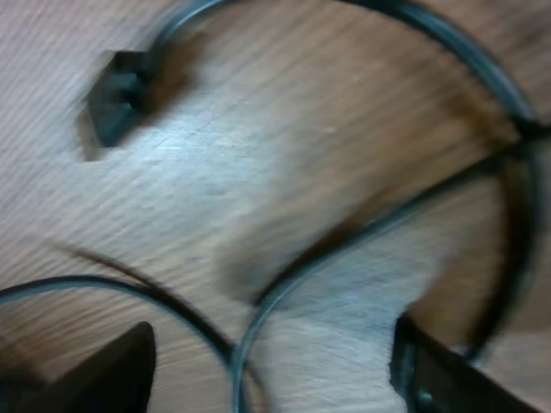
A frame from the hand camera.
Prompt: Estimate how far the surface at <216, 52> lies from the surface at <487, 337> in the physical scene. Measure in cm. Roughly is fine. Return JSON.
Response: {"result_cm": 9}

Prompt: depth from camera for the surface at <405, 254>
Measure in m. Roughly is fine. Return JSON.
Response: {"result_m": 0.09}

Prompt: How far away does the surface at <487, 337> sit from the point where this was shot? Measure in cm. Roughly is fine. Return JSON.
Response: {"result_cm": 9}

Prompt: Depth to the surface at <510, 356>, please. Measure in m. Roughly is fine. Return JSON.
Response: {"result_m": 0.09}

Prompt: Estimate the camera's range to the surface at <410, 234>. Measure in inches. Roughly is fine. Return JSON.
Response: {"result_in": 3}

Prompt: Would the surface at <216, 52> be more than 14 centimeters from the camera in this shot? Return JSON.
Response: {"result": false}

